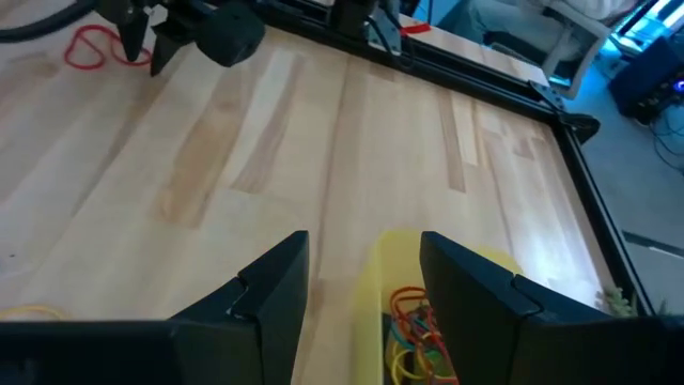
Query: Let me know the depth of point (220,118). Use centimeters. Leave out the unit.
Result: 35.9
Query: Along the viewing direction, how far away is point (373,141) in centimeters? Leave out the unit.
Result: 41.0
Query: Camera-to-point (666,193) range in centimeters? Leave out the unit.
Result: 230.5
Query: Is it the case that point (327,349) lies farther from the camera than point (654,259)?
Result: no
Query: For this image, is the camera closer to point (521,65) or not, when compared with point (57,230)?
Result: no
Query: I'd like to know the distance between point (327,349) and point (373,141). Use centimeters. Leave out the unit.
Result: 23.7
